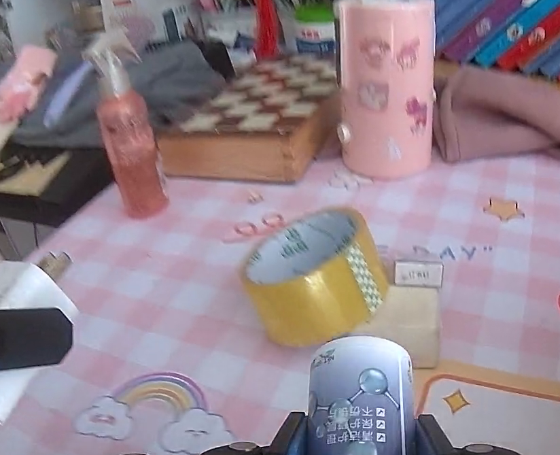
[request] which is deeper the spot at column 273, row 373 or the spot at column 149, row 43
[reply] The spot at column 149, row 43
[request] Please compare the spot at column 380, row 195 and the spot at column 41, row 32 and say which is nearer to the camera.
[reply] The spot at column 380, row 195
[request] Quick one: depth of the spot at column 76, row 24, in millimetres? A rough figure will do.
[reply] Approx. 1011 mm
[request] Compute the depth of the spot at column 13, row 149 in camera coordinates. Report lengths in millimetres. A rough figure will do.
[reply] Approx. 621 mm
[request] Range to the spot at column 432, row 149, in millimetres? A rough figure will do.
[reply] Approx. 502 mm
